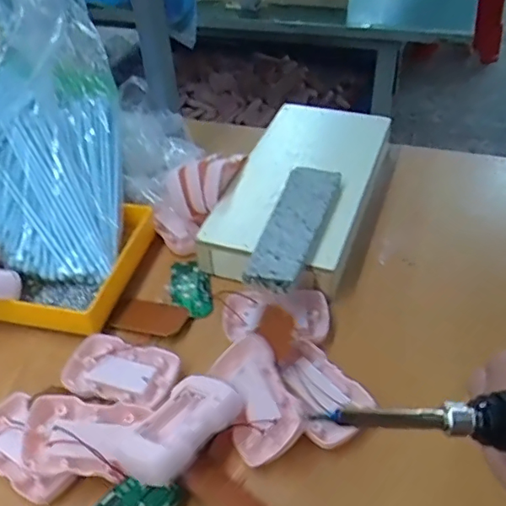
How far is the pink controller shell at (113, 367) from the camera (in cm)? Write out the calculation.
Edge pixels: (67, 360), (176, 382)
Actual span ~ 9.0 cm
Apparent span = sqrt((176 - 67)**2 + (382 - 360)**2) = 111 px
Focal length ~ 540 px
Distance = focal length * actual span / apparent span = 540 * 9.0 / 111 = 43.8 cm
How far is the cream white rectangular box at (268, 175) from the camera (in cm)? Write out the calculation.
Edge pixels: (326, 109), (240, 280)
Actual span ~ 20.2 cm
Apparent span = sqrt((326 - 240)**2 + (280 - 109)**2) = 191 px
Distance = focal length * actual span / apparent span = 540 * 20.2 / 191 = 57.1 cm
